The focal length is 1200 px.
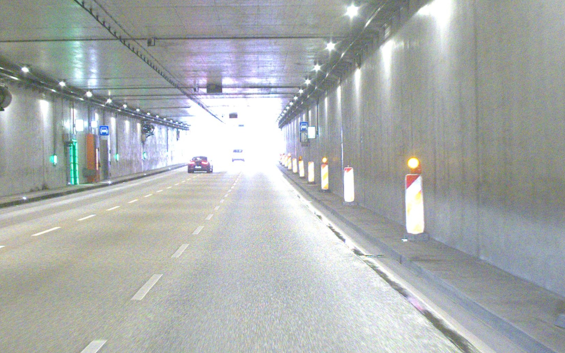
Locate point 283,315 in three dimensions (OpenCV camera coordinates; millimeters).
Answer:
(6, 1365, 11898)

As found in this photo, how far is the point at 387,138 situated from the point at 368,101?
609 centimetres

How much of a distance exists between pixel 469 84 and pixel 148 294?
6.98 m

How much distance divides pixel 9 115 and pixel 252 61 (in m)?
9.16

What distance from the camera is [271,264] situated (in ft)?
58.7

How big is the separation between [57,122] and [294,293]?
135 feet

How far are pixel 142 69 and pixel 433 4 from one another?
28.1 meters

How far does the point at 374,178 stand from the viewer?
3505cm

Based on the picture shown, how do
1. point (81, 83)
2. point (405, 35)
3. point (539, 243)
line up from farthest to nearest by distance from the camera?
1. point (81, 83)
2. point (405, 35)
3. point (539, 243)

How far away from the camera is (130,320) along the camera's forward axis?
37.4 ft

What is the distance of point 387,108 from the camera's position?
31054 millimetres

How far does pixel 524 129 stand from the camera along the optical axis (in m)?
14.5

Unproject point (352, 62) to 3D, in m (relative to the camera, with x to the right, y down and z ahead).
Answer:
(2.30, -3.69, 39.30)

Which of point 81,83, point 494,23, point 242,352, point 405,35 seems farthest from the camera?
point 81,83

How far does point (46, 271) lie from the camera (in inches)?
644

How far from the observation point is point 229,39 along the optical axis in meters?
36.5

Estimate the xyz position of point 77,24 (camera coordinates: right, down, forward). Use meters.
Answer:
(-5.51, -4.05, 32.20)

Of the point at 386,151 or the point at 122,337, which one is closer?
the point at 122,337

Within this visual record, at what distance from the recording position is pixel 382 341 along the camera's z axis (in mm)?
10186

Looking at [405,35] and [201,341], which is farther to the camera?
[405,35]

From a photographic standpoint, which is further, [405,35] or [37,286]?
[405,35]

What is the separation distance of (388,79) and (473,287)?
1746cm

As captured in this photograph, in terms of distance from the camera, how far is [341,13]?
30051 millimetres
